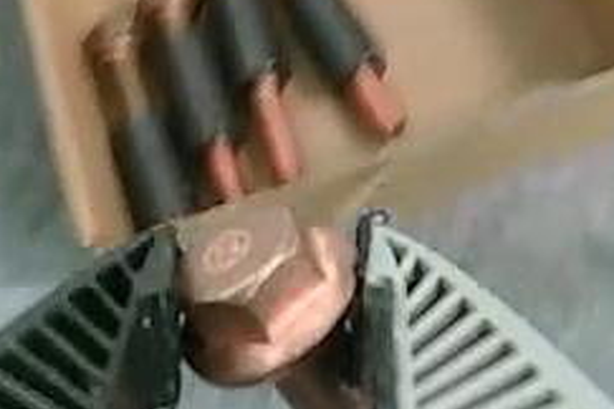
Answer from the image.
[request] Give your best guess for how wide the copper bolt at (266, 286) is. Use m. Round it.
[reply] roughly 0.02 m
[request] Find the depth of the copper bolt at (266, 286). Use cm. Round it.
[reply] roughly 12 cm
